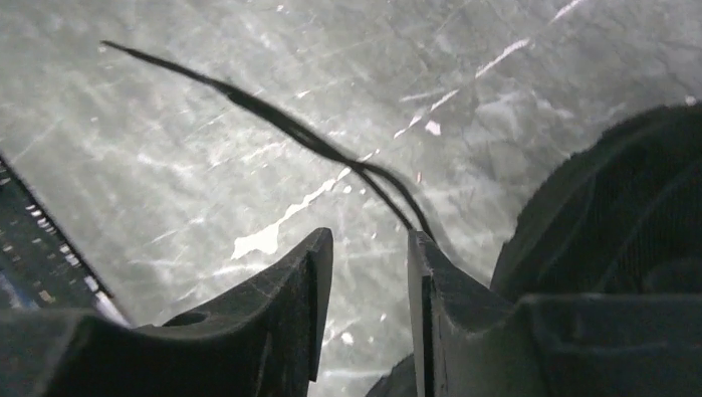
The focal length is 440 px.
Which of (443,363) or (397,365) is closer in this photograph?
(443,363)

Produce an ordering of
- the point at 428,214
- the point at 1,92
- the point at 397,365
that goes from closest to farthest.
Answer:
the point at 428,214 → the point at 397,365 → the point at 1,92

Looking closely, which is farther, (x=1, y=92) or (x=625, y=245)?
(x=1, y=92)

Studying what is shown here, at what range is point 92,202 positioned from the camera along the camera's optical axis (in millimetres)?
310

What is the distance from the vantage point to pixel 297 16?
0.235 metres

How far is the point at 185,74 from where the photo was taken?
263 mm

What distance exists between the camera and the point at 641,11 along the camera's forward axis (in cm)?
18.6

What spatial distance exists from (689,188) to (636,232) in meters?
0.024

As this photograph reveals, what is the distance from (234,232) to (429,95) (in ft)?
0.486

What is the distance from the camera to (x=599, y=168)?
0.180 m

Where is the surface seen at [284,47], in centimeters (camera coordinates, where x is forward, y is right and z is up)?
(24.1, -3.6, 8.3)

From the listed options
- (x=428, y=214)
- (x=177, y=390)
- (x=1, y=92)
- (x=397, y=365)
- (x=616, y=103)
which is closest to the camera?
(x=177, y=390)

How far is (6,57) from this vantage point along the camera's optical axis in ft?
0.980

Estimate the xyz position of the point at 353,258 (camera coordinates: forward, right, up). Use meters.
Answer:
(0.263, 0.002, -0.036)

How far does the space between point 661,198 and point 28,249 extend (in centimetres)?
39.7

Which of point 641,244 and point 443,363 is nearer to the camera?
point 443,363

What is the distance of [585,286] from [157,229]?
25.8 centimetres

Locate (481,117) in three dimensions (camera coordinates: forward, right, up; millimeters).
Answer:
(220, 68, 42)

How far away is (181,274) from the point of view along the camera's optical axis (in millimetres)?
303

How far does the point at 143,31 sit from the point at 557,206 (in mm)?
251

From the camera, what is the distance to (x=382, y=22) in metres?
0.222

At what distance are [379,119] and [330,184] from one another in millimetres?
48

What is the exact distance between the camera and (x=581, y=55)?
198 millimetres
